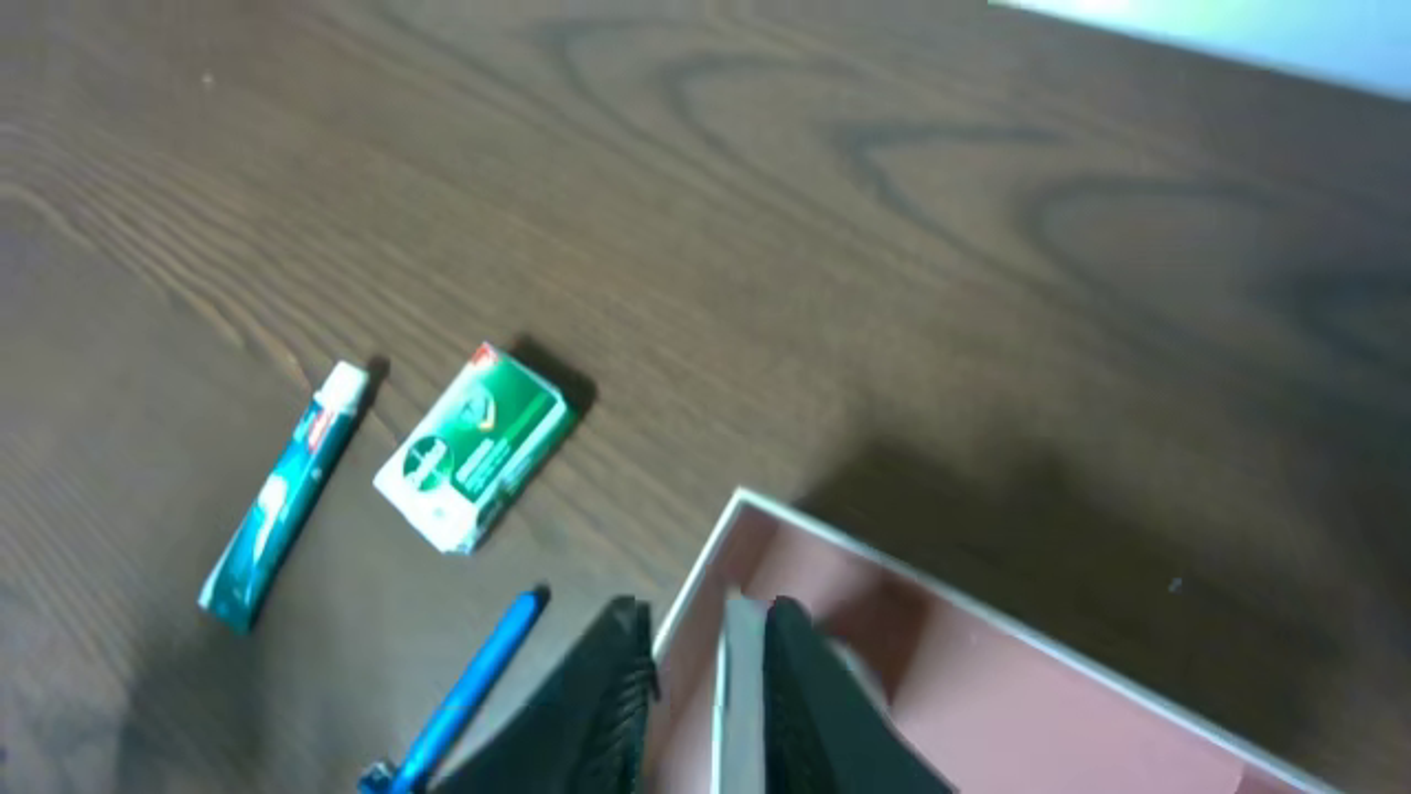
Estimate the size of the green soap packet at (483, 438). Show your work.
Real span ≈ 8.9 cm
Opposite edges: (413, 525), (535, 374)
Span in the image = √((535 - 413)² + (525 - 374)²) = 194 px
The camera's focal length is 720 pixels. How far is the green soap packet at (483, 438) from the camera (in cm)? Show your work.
Depth = focal length · real span / span in the image = 720 · 8.9 / 194 = 33.0 cm
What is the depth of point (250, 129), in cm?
47.0
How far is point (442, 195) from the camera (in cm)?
41.4
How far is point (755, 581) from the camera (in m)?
0.311
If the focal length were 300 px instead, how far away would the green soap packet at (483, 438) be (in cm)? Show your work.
Depth = focal length · real span / span in the image = 300 · 8.9 / 194 = 13.8 cm
